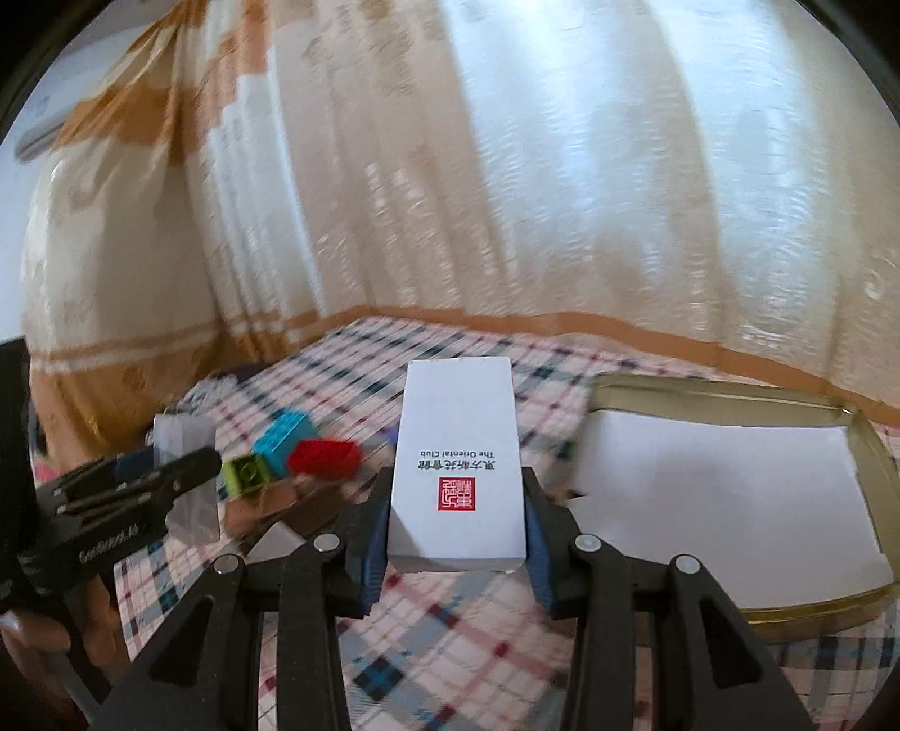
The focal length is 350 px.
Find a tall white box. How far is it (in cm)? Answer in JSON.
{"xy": [459, 461], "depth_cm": 10.6}
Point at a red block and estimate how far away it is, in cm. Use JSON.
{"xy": [324, 459], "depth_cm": 28.2}
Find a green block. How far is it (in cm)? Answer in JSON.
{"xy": [245, 473], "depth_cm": 25.7}
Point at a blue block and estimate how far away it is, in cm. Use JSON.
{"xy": [284, 439], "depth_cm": 28.8}
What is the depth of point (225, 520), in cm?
22.9
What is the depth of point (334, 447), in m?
0.291
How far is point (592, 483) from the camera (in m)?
0.226
